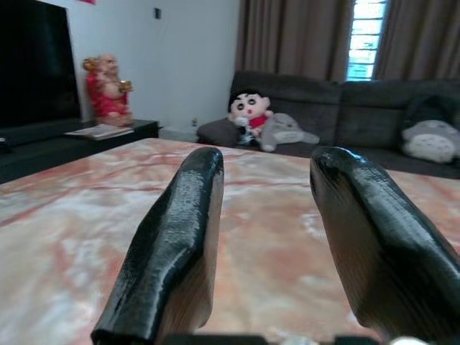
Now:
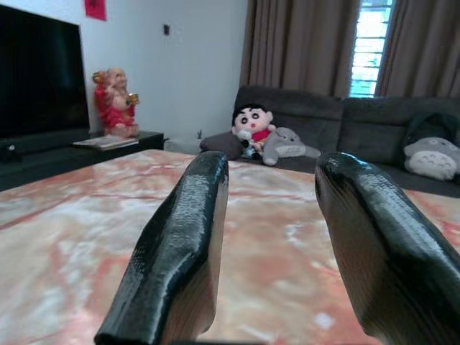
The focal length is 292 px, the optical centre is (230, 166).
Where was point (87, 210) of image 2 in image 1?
[89, 204]
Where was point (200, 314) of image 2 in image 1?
on the gripper
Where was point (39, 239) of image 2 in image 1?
[40, 238]
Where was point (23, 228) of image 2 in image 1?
[21, 226]
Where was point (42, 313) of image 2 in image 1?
[51, 321]
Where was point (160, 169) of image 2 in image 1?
[162, 159]
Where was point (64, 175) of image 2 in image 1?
[60, 168]
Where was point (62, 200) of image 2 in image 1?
[61, 195]
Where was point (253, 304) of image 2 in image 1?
[279, 302]
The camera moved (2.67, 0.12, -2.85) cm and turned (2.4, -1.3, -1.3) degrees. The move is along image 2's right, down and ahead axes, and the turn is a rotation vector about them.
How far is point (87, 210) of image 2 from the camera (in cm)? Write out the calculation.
Same point in image 1: (89, 204)
Lens distortion: small
With the camera's turn undone = (89, 204) rotated by (-2.4, 1.3, 1.3) degrees = (95, 213)
Disparity in x = 95 - 87 = 8 px, too small to triangulate
Depth by eye ≈ 48.8 cm
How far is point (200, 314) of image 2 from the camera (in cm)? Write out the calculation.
Same point in image 1: it moves with the camera, so can't triangulate
Depth by eye ≈ 6.5 cm
